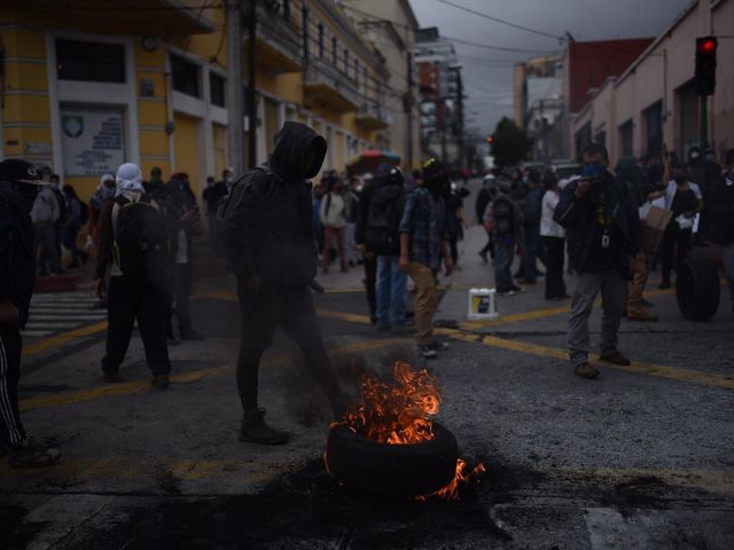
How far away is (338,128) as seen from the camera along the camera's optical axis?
36764 mm

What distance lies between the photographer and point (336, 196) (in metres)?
14.9

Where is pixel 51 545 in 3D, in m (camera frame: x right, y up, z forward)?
(-1.41, -1.21, 3.36)

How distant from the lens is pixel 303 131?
4504 millimetres

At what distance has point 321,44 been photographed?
3128 cm

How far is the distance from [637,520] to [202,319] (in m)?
7.28

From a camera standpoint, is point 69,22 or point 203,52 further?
point 203,52

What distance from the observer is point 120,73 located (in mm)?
16739

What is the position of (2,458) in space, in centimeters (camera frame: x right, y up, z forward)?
(-220, -111, 455)

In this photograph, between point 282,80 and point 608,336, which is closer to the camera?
point 608,336

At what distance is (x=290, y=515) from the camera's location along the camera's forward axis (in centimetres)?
359

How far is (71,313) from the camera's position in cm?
1084

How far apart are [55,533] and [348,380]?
279 centimetres

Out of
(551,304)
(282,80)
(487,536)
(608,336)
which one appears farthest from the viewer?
(282,80)

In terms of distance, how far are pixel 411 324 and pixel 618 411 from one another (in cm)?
389

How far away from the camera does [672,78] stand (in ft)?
68.3

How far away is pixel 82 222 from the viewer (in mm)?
15453

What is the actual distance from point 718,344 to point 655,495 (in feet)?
12.8

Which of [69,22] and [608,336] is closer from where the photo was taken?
[608,336]

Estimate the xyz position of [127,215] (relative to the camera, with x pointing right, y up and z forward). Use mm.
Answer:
(-1961, 484, 6155)

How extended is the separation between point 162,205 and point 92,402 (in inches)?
93.6

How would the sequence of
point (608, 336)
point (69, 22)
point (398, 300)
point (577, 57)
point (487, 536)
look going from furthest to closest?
point (577, 57)
point (69, 22)
point (398, 300)
point (608, 336)
point (487, 536)

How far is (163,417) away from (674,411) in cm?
357
